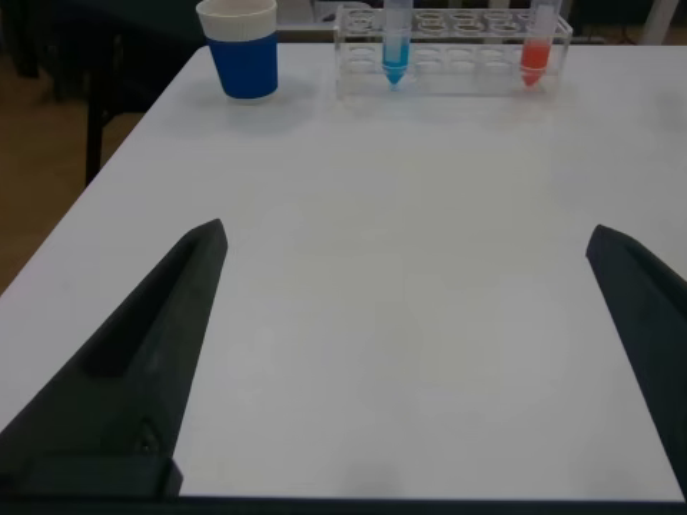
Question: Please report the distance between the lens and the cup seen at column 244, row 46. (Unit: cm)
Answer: 45.2 cm

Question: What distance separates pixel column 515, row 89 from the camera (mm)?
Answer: 496 mm

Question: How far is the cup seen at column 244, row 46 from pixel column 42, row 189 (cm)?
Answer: 157.0 cm

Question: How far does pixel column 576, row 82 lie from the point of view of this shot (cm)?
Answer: 52.3 cm

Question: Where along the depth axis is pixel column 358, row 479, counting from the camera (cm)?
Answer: 21.6 cm

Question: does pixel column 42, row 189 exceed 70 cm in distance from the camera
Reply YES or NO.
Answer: YES

